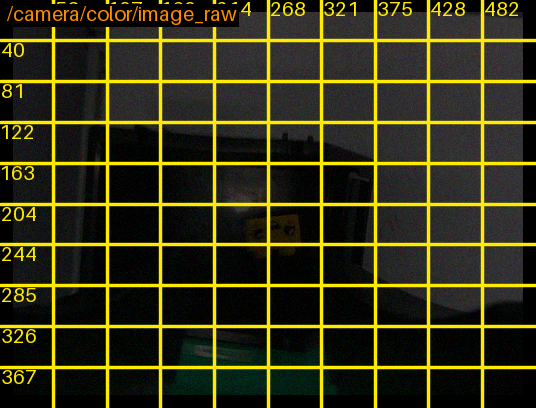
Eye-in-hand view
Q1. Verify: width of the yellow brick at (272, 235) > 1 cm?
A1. yes

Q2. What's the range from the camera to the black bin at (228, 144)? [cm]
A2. Approximately 17.7 cm.

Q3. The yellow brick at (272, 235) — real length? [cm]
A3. Somewhere around 4.1 cm.

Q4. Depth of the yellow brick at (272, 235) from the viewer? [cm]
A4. It's 22.9 cm away.

